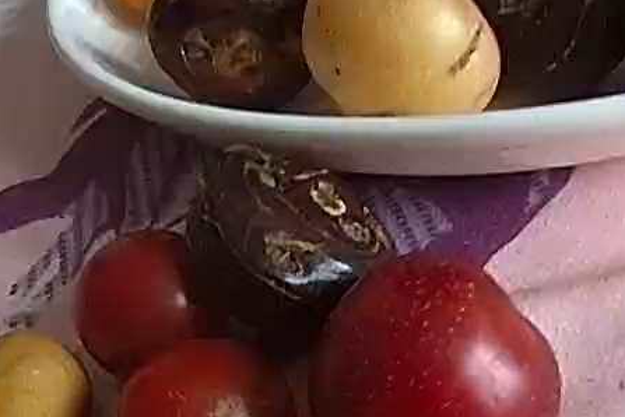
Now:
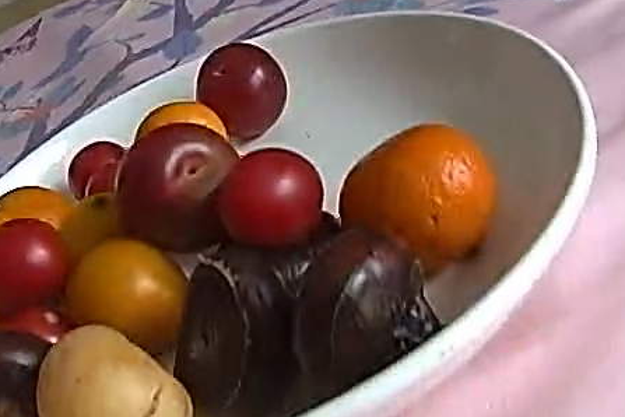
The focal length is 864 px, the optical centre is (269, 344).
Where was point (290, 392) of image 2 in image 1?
[618, 72]
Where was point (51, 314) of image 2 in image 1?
out of view
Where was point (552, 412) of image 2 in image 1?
out of view
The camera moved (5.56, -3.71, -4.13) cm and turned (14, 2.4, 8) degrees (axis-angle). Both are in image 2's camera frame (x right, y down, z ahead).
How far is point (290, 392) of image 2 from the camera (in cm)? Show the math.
In image 1: (618, 72)
Lens distortion: too large to triangulate
Depth by eye ≈ 22.2 cm
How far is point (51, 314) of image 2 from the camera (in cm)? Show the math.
In image 1: out of view, so can't triangulate
Depth by eye ≈ 26.1 cm
